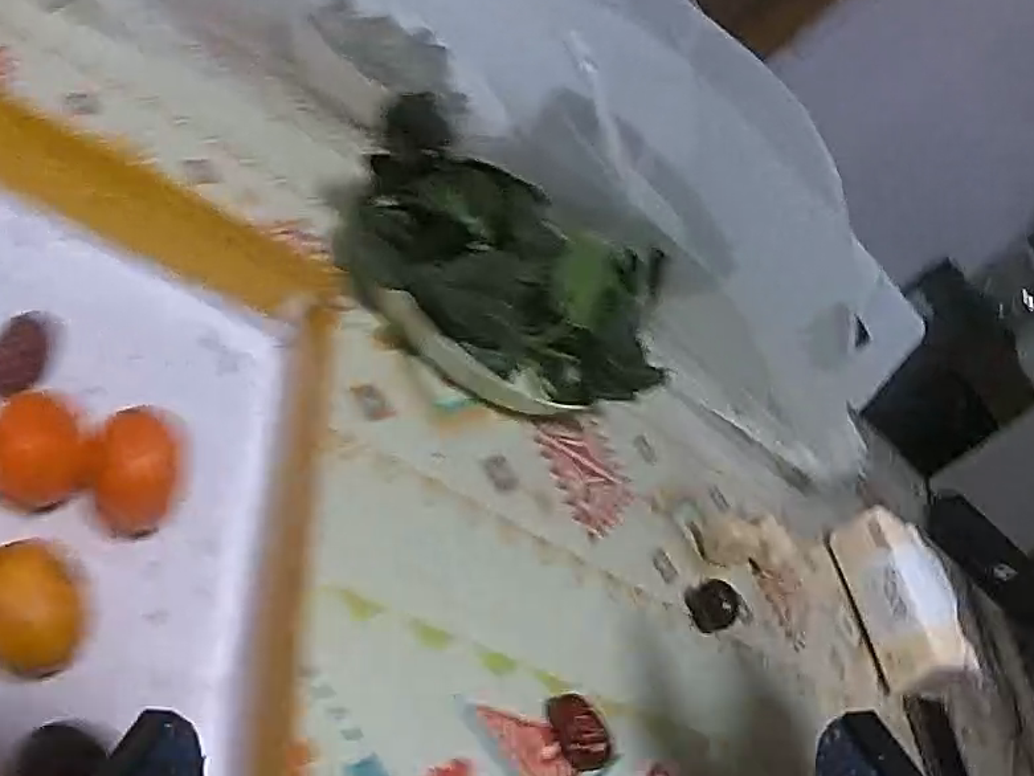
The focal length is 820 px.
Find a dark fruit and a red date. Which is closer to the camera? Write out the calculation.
Dark fruit: pixel (712, 605), depth ≈ 41.4 cm
Red date: pixel (580, 730), depth ≈ 30.7 cm
Comparison: 30.7 < 41.4
Closer: red date
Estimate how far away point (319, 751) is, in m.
0.234
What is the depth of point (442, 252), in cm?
38.4
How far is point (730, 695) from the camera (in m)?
0.406
